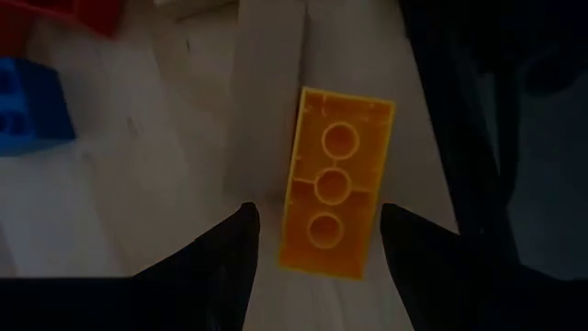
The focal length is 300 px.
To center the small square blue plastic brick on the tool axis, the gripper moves 11 centimeters left and 3 centimeters up.
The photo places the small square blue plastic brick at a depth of 11 centimeters.
